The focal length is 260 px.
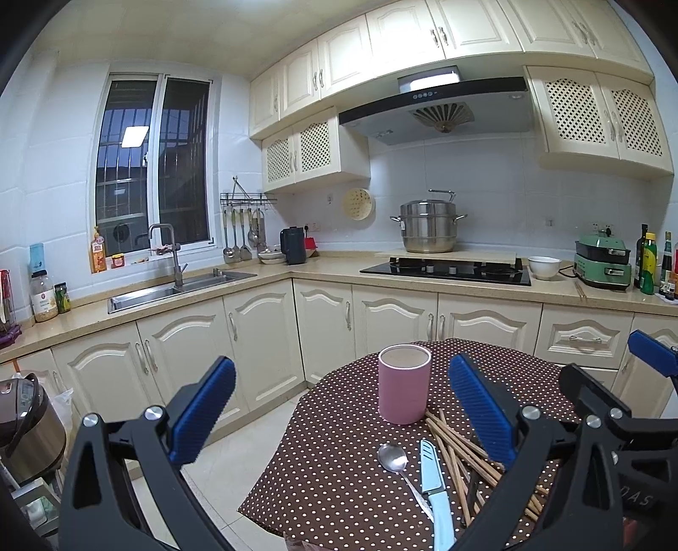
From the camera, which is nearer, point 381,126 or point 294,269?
point 381,126

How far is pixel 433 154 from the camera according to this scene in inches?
51.68

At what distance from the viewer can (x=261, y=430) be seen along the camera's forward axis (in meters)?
1.181

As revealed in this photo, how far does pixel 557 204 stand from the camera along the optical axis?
0.940m

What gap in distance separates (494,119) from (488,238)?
642mm

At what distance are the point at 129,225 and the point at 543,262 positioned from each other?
6.984 feet

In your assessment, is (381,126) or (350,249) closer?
(381,126)

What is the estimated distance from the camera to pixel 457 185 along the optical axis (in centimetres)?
127.7

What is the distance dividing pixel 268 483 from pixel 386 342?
2.931ft

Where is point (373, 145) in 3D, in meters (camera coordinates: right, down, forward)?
(0.208, -0.906, 1.534)

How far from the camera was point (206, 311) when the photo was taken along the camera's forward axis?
3.351 feet

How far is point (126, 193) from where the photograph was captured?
3.700ft

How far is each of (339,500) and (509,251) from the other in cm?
136.8

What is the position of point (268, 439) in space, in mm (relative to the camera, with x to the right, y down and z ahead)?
(-368, 788, 1114)

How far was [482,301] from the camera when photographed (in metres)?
0.817

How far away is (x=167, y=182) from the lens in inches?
52.00
